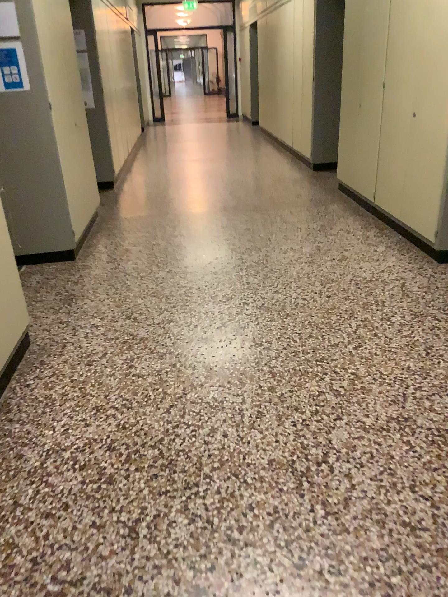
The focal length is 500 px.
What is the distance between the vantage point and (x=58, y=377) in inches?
95.8

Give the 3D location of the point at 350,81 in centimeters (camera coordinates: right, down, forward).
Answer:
(126, -210, 495)

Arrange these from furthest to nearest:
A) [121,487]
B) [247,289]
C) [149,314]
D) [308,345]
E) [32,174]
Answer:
1. [32,174]
2. [247,289]
3. [149,314]
4. [308,345]
5. [121,487]

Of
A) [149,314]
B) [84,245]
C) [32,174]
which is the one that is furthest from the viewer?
[84,245]

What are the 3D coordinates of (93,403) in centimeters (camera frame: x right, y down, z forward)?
(-58, 50, 224)

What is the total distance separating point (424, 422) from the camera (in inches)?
79.3

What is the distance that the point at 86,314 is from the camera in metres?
3.05

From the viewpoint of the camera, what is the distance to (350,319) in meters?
2.84

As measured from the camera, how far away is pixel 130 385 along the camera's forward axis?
237 cm

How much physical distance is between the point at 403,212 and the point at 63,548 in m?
3.37

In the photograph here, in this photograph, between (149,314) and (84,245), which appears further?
(84,245)

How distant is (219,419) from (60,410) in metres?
0.71

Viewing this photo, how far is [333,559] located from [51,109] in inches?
131

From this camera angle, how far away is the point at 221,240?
427 centimetres

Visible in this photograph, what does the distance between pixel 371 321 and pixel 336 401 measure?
776 millimetres

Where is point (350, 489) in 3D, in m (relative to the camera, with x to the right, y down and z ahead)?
(0.44, 0.69, 1.72)

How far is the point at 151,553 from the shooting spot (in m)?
1.53

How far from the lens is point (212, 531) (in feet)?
5.20

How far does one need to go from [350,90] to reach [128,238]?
104 inches

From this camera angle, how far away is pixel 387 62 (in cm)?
402

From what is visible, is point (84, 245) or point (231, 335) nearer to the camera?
point (231, 335)

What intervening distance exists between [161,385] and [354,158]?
3.49 m
